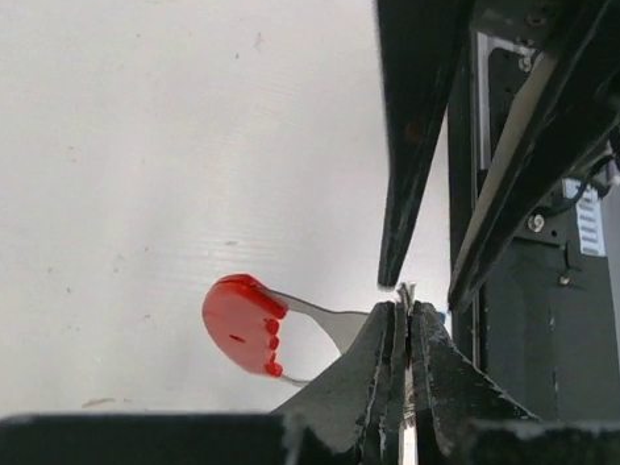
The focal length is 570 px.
depth of the spot at pixel (x=111, y=394) ... 36.4cm
depth to the spot at pixel (x=163, y=54) ... 45.5cm
the spot at pixel (x=356, y=399) depth value ... 8.2cm
true distance the spot at pixel (x=165, y=303) to the spot at pixel (x=356, y=399) ... 32.3cm
range the spot at pixel (x=163, y=54) to the spot at pixel (x=290, y=260) ... 18.3cm
Euclidean distance the spot at pixel (x=471, y=179) to the spot at pixel (x=87, y=4) ... 32.5cm
the spot at pixel (x=165, y=303) depth estimate ... 39.0cm
depth at the spot at pixel (x=87, y=4) ... 45.6cm
